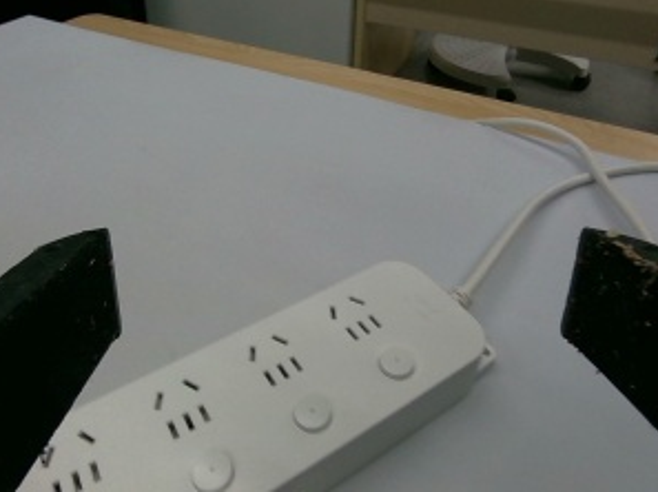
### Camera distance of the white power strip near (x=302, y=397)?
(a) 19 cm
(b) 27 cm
(a) 19 cm

